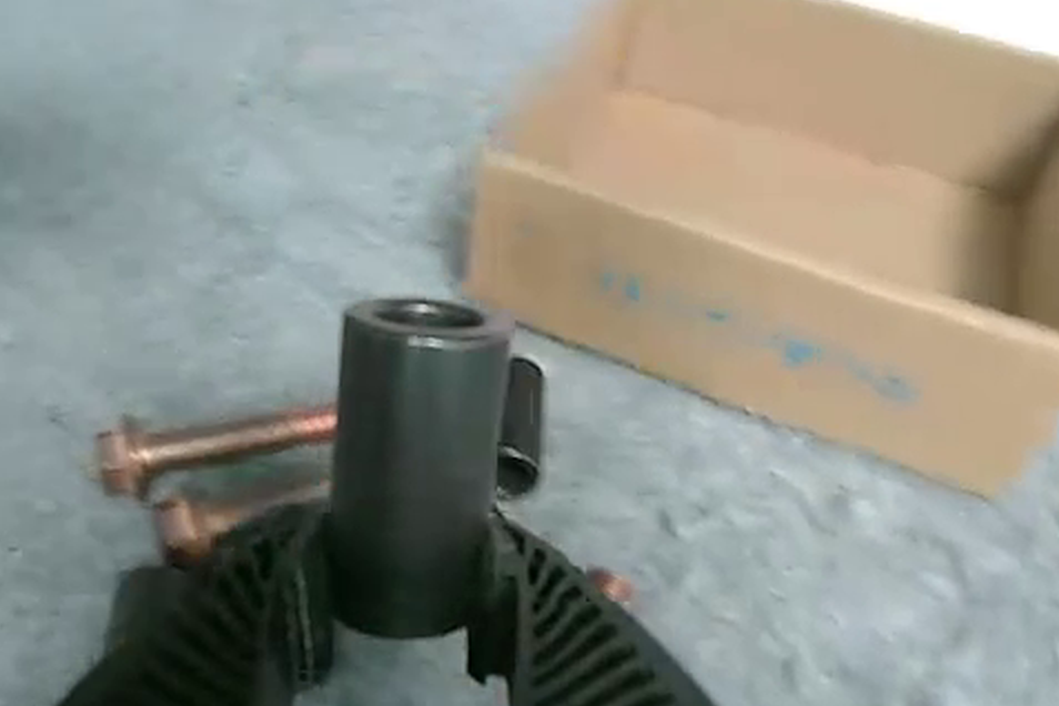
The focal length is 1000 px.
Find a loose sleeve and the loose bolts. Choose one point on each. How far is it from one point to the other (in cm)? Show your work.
Loose sleeve: pixel (518, 425), depth: about 24.1 cm
Loose bolts: pixel (216, 447), depth: about 23.9 cm
Gap in the image plane: about 7.2 cm
Depth gap = 24.1 - 23.9 = 0.2 cm
Total distance = sqrt(gap in the image plane^2 + depth gap^2) = sqrt(7.2^2 + 0.2^2) = 7.2 cm
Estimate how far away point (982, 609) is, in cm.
23.1
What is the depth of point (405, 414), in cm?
10.4
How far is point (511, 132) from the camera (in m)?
0.268
